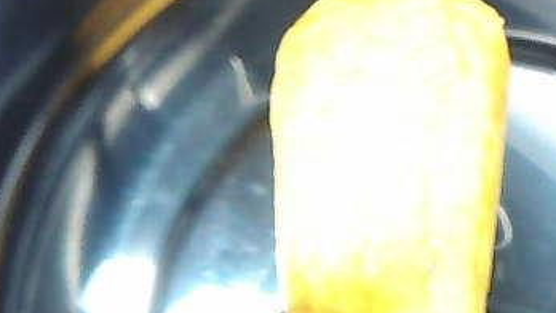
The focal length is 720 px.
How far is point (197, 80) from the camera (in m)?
0.15
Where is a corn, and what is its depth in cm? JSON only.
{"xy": [389, 270], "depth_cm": 10.3}
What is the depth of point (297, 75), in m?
0.11
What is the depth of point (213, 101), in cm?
15.7
